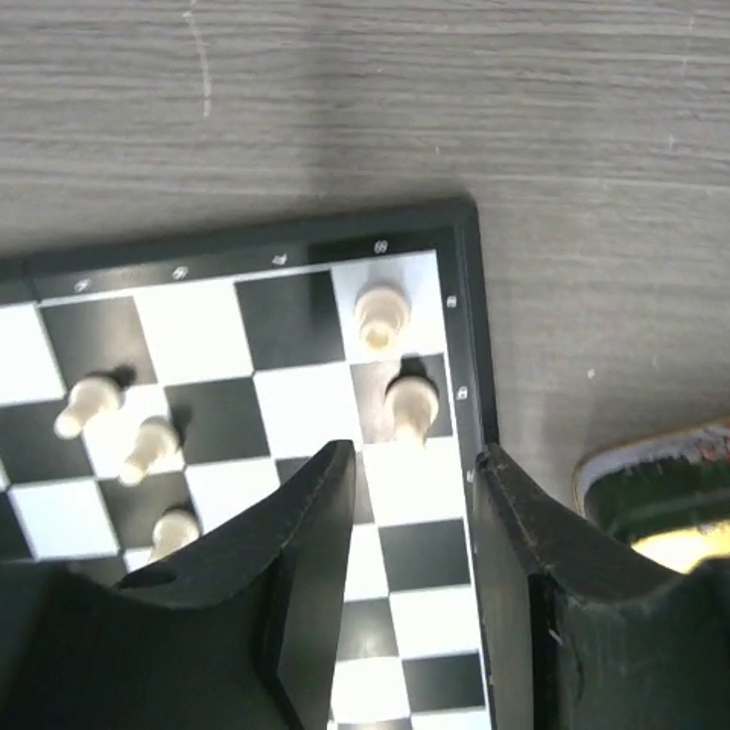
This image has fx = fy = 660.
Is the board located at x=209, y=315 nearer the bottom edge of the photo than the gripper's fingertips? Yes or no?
No.
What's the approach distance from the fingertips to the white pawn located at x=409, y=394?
0.048 metres.
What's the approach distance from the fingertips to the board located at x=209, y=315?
0.067 metres.
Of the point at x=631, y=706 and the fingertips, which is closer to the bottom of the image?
The point at x=631, y=706.
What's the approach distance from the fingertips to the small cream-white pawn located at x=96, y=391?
0.050 metres.
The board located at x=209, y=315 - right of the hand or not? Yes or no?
No.
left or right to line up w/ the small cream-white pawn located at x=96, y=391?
Left.
